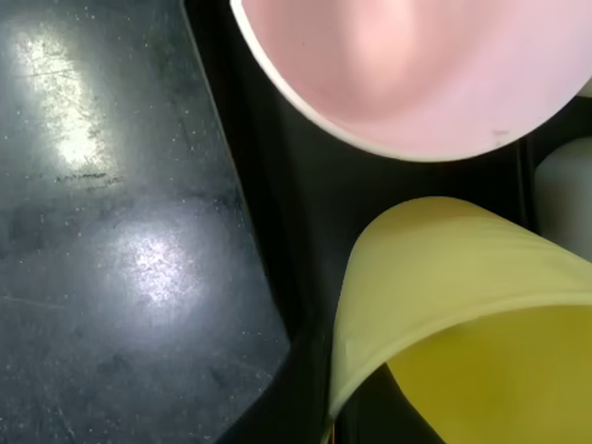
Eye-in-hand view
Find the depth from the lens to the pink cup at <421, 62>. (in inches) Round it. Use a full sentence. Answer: Looking through the camera, the pink cup at <421, 62> is about 6 in away.
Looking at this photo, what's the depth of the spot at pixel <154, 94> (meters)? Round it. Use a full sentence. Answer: From the lens, the spot at pixel <154, 94> is about 0.15 m away.
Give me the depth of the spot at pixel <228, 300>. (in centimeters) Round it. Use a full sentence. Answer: From the viewpoint of this photo, the spot at pixel <228, 300> is 17 cm away.
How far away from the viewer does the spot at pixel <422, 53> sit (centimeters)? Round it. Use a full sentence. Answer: The spot at pixel <422, 53> appears at a camera distance of 14 cm.
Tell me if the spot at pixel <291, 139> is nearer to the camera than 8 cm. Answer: No
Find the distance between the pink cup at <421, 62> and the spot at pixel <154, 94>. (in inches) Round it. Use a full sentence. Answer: The direct distance between the pink cup at <421, 62> and the spot at pixel <154, 94> works out to 4 in.
